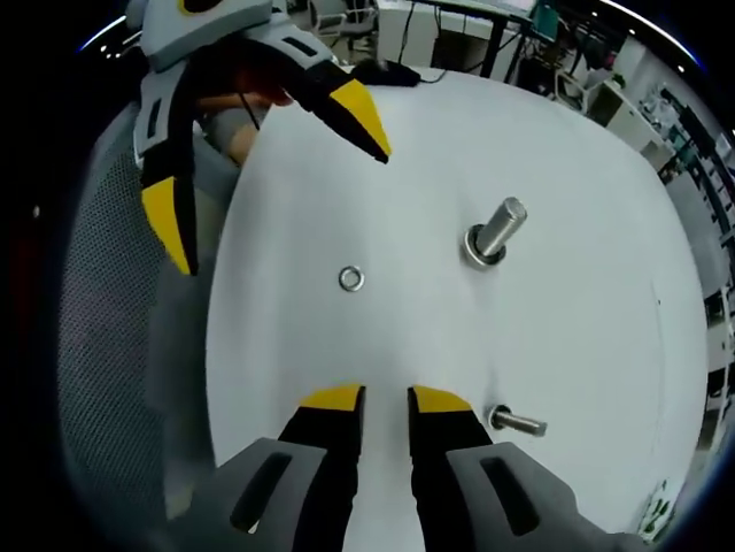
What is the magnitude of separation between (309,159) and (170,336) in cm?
21.6

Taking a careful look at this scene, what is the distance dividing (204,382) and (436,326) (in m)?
0.20

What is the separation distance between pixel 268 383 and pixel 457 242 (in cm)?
18.3

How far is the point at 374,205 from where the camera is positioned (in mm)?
202

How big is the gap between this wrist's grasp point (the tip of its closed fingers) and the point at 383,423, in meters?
0.04

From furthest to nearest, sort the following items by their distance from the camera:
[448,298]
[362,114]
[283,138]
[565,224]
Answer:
[283,138] → [565,224] → [448,298] → [362,114]

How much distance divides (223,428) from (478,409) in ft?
0.64

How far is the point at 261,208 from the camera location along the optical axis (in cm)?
20.2

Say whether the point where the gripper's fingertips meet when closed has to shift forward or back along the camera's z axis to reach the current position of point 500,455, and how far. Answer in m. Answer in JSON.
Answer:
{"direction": "back", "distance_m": 0.075}

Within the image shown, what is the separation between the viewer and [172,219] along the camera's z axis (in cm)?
7.9

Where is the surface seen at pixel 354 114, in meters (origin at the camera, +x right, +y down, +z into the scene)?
(-0.011, -0.083, 0.101)

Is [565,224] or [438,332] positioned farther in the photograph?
[565,224]

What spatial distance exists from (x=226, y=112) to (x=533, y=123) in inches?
34.57

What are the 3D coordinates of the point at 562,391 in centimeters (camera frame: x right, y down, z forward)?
(16.0, 9.5, 14.8)

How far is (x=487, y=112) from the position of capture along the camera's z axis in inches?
10.59

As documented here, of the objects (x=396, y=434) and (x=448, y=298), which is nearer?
(x=396, y=434)

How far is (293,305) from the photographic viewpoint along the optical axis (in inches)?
6.79

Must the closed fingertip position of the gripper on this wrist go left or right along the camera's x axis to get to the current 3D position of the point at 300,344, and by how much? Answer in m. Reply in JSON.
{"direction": "left", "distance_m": 0.058}

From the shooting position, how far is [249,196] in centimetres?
20.7

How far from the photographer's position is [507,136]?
0.819ft

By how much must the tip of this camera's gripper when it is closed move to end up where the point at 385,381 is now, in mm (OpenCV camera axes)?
(2, 6, 30)

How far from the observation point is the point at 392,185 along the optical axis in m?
0.21

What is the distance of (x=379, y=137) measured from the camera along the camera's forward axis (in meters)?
0.11

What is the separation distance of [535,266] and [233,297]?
261mm

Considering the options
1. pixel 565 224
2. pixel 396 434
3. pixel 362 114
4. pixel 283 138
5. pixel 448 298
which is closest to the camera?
pixel 362 114

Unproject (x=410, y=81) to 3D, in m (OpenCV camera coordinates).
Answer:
(0.052, -0.304, 0.275)
